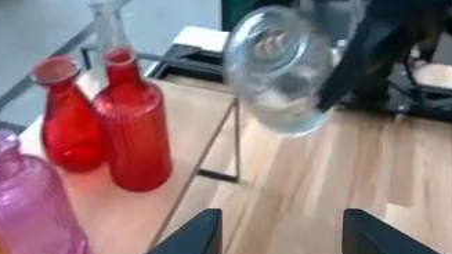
the red vase seen at (71, 122) L/R of the gripper: Left.
TCP approach offset of the red vase seen at (71, 122): 0.296 m.
